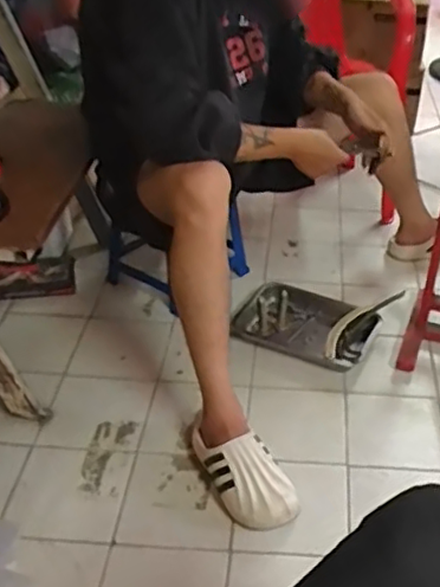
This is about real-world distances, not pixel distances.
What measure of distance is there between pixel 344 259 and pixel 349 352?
351 millimetres

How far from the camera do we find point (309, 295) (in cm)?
165.8

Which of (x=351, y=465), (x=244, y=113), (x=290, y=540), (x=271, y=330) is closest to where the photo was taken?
(x=290, y=540)

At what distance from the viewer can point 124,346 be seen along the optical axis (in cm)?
149.9

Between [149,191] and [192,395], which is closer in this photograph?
[149,191]

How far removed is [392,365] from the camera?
1.447 meters

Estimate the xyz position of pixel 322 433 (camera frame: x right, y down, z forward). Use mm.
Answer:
(198, 272, 1323)

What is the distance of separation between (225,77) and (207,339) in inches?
19.70

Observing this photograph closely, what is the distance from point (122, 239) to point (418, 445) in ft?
2.625

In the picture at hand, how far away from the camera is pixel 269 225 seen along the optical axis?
1922mm

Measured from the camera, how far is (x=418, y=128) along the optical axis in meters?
2.359

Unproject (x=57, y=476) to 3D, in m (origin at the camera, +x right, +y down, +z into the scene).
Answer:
(-0.280, 0.318, 1.225)

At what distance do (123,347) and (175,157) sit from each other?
49.9 centimetres

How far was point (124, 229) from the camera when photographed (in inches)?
62.05

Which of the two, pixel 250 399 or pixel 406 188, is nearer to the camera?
pixel 250 399

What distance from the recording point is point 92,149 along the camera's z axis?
1310mm

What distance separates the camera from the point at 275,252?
1.804m

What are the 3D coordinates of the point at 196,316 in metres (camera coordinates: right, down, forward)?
(-0.036, 0.038, 1.134)

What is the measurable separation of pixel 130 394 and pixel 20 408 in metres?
0.206

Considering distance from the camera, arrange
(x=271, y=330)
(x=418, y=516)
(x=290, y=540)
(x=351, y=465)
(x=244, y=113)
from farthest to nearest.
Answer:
1. (x=271, y=330)
2. (x=244, y=113)
3. (x=351, y=465)
4. (x=290, y=540)
5. (x=418, y=516)

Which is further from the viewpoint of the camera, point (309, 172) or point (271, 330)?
point (271, 330)

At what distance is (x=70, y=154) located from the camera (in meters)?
1.278

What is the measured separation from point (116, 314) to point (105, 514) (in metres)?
0.542
